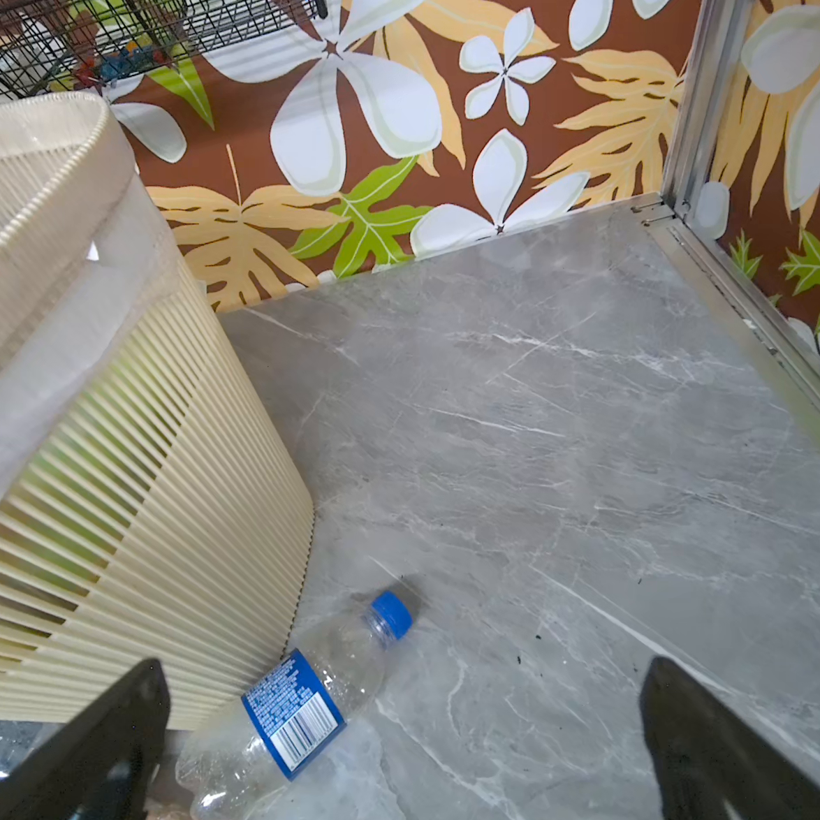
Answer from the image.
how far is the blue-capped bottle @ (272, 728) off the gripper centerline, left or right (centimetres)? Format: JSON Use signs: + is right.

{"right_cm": -7.1}

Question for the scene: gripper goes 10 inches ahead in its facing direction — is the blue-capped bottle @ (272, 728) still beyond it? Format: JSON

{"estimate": false}

